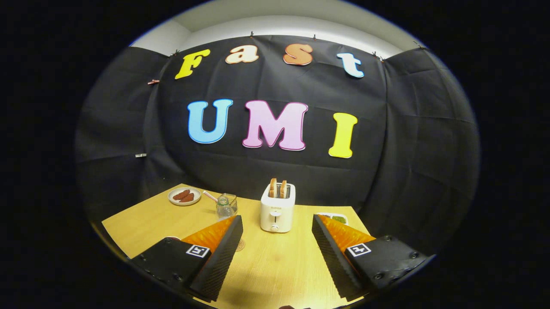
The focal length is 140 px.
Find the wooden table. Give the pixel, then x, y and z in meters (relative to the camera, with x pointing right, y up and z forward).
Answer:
(275, 265), at (-0.010, -0.355, 0.299)

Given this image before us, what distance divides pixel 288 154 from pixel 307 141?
0.132m

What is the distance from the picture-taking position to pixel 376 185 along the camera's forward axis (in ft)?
2.469

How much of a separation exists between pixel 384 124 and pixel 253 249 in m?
1.030

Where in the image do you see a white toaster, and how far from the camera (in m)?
[277,207], 0.438 m

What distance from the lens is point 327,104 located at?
27.80 inches

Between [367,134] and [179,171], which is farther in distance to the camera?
[179,171]

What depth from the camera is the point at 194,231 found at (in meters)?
0.403

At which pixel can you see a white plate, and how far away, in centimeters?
(184,196), 62.4 centimeters

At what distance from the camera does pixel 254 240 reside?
41.5cm

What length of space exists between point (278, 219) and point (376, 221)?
2.479 feet

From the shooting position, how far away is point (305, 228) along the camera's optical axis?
50.4 cm

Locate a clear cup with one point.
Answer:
[230,202]

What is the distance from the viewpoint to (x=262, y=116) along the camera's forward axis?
0.730 meters

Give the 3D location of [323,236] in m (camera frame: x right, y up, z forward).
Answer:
(0.038, -0.075, 0.099)

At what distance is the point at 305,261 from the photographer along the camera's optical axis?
1.051ft

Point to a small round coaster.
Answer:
(240, 244)

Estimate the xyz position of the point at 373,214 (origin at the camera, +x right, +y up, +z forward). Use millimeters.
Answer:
(652, -426, 736)

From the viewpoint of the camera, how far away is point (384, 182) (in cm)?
70.0

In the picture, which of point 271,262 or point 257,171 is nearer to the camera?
point 271,262

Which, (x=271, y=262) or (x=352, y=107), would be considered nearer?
(x=271, y=262)

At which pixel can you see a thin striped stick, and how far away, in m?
(210, 196), 0.490 m

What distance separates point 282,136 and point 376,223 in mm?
917
